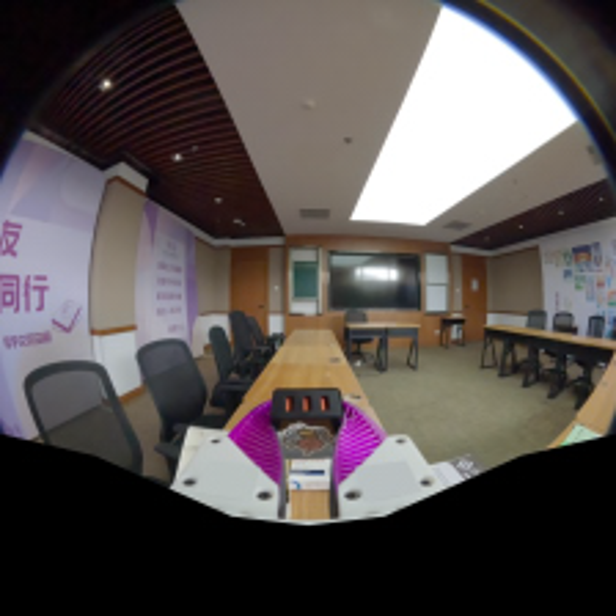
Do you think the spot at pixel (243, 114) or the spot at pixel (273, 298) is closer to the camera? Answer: The spot at pixel (243, 114)
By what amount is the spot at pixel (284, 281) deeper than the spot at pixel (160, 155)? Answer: 12.6 ft
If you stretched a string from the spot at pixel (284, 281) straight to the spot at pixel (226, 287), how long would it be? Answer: 4.6 ft
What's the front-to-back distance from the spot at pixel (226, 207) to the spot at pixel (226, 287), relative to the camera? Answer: 6.3 ft
